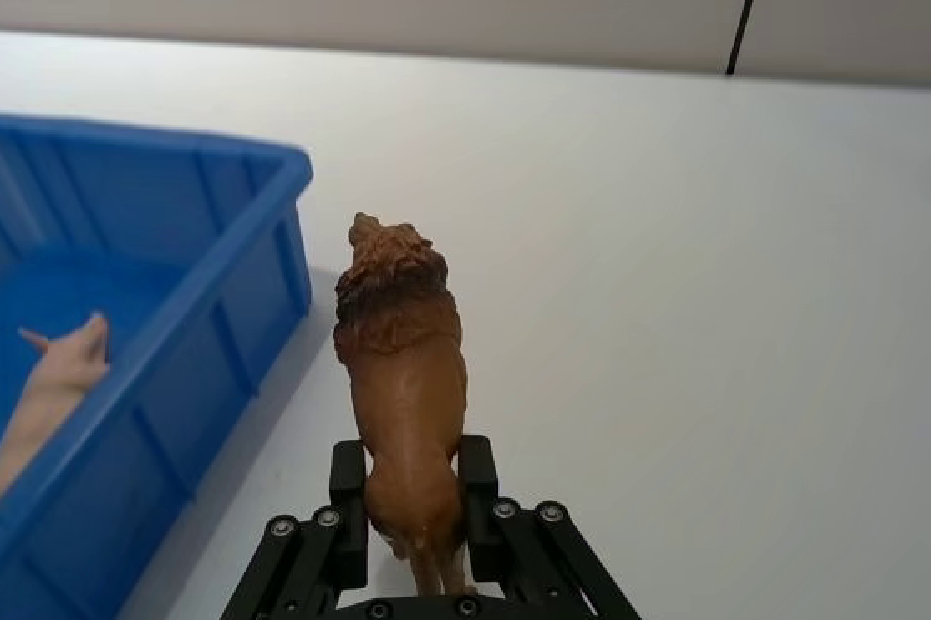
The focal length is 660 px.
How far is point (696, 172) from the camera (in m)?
0.354
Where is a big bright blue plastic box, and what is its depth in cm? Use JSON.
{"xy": [127, 139], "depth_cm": 27.9}
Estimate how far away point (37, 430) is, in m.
0.223
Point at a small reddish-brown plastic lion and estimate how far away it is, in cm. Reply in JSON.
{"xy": [400, 373], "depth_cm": 16.1}
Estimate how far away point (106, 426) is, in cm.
17.3
